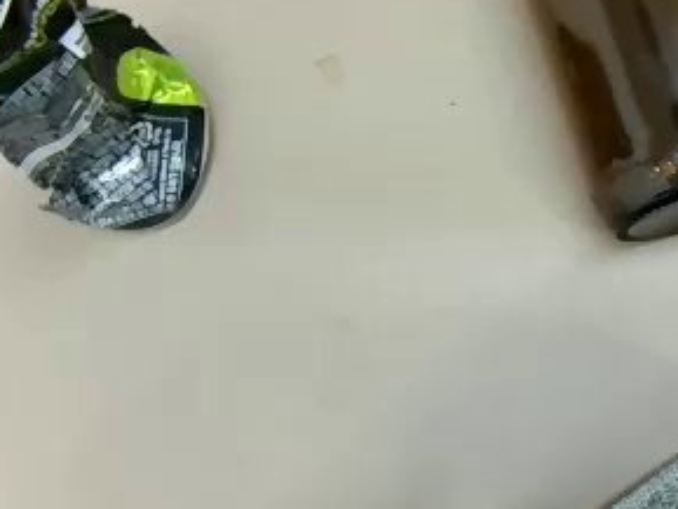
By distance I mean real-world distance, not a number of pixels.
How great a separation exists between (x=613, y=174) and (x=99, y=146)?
0.156 metres

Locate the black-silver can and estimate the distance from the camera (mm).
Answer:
[24,69], 201 mm

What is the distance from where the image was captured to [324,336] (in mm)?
271

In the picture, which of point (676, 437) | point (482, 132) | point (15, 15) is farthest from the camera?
point (482, 132)

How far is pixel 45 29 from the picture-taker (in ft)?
0.652

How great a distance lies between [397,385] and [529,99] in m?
0.099

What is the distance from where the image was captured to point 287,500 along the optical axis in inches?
10.49

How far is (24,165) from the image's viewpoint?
9.93 inches

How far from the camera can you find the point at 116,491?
0.947 feet

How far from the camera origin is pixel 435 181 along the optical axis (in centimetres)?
26.6

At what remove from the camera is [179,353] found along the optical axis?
0.945ft

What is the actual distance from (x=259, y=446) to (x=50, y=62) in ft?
0.455

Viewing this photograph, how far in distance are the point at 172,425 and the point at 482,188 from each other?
13.1cm

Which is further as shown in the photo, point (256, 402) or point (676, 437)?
point (256, 402)

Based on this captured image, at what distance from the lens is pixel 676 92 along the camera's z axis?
0.639 ft

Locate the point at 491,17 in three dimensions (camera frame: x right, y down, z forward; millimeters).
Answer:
(49, -78, 269)

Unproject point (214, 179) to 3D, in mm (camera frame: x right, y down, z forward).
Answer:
(-43, -26, 294)
